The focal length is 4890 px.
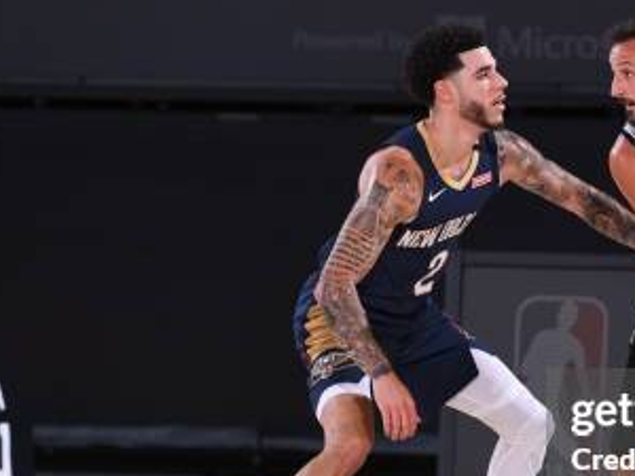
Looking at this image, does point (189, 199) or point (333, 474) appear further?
point (189, 199)

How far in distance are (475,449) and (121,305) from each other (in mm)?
10146

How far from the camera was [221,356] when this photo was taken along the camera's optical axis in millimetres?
33017

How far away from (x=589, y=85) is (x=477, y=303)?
24.4 ft

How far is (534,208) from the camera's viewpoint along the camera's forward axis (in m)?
32.8

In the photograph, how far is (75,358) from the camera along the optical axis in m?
33.1

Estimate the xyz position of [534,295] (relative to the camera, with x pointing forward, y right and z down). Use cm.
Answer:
(2317, 103, 27)

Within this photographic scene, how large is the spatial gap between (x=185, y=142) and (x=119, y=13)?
5.93ft

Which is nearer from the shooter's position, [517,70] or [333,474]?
[333,474]

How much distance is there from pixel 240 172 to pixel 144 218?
0.75m

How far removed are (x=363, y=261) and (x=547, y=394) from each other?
27.2 feet

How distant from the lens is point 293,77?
31.4 meters

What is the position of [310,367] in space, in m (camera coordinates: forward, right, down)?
(15.56, -0.02, 0.41)

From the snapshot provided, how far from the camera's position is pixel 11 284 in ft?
109

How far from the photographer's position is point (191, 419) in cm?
3280

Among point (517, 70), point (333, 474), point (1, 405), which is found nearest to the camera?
point (333, 474)

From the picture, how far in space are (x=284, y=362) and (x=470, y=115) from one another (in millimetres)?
17581

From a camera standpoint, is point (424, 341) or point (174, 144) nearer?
point (424, 341)

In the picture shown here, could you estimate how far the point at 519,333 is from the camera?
23.1m

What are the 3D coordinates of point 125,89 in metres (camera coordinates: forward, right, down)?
(31.75, -1.24, -0.96)

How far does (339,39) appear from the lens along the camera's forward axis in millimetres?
31051

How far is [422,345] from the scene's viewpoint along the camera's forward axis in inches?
614

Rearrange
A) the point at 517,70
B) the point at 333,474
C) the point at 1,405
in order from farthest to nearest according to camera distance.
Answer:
the point at 517,70
the point at 1,405
the point at 333,474
